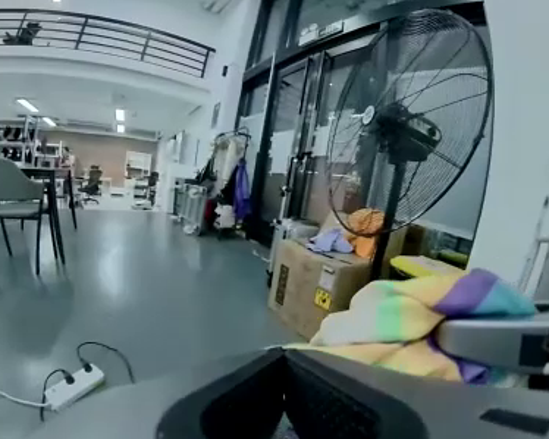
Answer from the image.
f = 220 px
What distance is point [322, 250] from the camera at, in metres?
Its depth is about 1.238 metres.
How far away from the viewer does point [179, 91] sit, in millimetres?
Around 4108 millimetres.
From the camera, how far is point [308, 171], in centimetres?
243.6 centimetres, roughly.
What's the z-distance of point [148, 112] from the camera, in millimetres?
Roughly 5193 millimetres from the viewpoint.
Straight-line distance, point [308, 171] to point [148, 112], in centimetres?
Roughly 514.7 centimetres in a straight line.
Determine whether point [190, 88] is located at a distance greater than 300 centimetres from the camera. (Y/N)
Y
